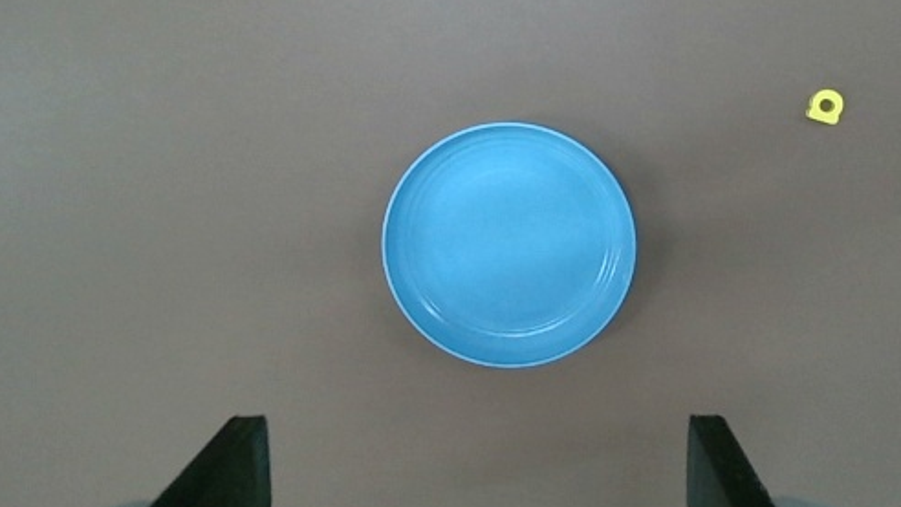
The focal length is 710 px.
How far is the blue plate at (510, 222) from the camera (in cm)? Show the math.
Physical size ≈ 19.7 cm
Edges: (383, 245), (634, 245)
Size in pixels = 634 - 383 = 251 px
Depth = focal length × physical size / size in pixels = 710 × 19.7 / 251 = 55.7 cm
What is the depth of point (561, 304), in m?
0.579
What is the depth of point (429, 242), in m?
0.573
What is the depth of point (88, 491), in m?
0.624
